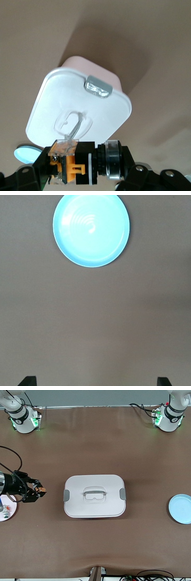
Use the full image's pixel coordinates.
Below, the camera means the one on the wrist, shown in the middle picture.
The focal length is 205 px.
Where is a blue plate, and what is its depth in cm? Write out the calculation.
Position in the image: (91, 225)
Edges: (52, 225), (129, 225)
Span in the image = 129 - 52 = 77 px
Actual span ≈ 18.4 cm
Distance from the camera = focal length * actual span / span in the image = 205 * 18.4 / 77 = 49.0 cm
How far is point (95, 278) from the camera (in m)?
0.543
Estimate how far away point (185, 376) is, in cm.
63.4
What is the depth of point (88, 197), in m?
0.468
